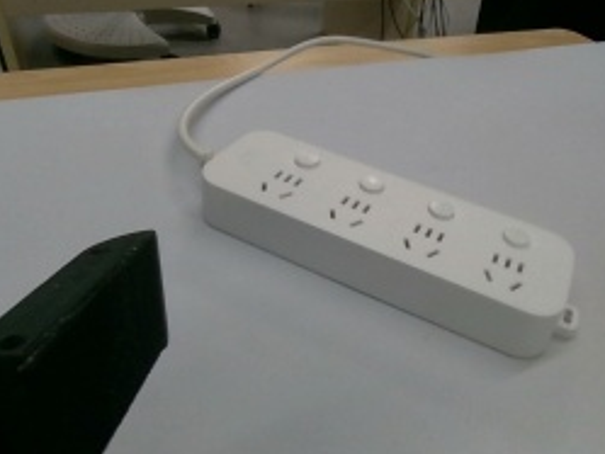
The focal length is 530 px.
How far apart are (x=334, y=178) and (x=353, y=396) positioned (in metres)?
0.124

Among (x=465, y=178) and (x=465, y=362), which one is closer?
(x=465, y=362)

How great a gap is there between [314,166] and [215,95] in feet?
0.483

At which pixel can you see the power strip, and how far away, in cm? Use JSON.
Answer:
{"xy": [387, 231], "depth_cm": 26.8}

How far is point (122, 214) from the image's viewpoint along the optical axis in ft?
1.018

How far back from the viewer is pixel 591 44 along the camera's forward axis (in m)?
0.607

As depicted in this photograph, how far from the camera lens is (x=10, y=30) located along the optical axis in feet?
4.380

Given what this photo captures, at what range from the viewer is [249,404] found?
0.735ft

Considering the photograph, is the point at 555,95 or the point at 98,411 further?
the point at 555,95

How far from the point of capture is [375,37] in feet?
5.716

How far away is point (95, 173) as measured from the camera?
338 mm

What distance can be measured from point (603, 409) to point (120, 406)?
8.95 inches

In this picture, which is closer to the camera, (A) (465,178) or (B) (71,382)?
(B) (71,382)

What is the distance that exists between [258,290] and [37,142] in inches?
7.78

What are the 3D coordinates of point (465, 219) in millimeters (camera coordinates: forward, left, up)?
(279, -88, 4)

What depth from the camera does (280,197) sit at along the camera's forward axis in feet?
0.925

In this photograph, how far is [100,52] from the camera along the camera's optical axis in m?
1.747

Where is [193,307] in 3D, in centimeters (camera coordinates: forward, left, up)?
(26.2, 5.3, -3.9)
